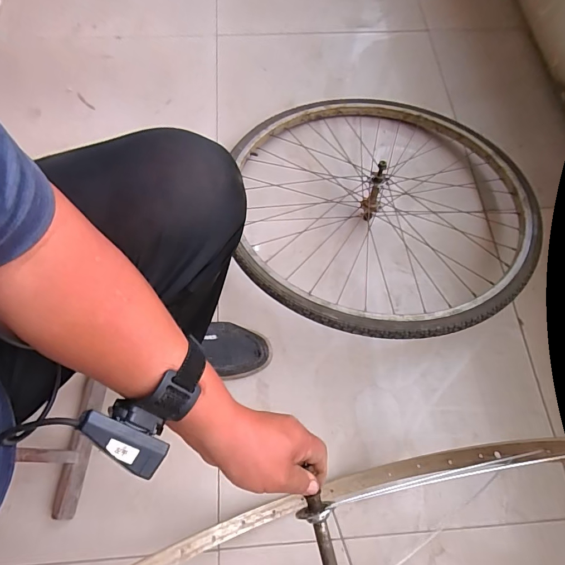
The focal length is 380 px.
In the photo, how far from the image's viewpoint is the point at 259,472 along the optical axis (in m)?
0.319

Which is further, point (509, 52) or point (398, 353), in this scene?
point (509, 52)

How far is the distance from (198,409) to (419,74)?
94.5 centimetres

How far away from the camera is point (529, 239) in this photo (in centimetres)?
65.0

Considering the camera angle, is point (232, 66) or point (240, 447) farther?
point (232, 66)

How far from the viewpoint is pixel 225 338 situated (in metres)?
0.685

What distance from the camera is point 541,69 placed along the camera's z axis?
857 millimetres

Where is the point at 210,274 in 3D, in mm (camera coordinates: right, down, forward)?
(-75, -8, 396)

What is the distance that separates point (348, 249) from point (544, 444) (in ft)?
1.491

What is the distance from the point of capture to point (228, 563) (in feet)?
1.975

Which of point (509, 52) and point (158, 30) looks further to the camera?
point (158, 30)

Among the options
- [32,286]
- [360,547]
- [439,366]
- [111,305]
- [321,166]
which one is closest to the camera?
[32,286]

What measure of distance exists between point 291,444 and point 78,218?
9.94 inches

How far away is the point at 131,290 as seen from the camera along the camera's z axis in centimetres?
28.7

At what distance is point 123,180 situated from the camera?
30.8cm

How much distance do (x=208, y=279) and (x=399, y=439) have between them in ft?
1.546

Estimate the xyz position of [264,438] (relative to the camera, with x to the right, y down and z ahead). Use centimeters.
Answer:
(-1.6, 13.5, 32.7)

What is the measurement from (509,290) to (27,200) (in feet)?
2.131

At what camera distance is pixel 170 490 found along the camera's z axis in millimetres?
632

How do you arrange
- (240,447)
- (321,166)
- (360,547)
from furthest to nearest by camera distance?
(321,166) > (360,547) > (240,447)

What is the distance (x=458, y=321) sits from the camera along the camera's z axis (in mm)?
591

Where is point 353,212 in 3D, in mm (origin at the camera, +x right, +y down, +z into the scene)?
(144, -143, 770)

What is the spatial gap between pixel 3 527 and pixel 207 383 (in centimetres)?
56.3
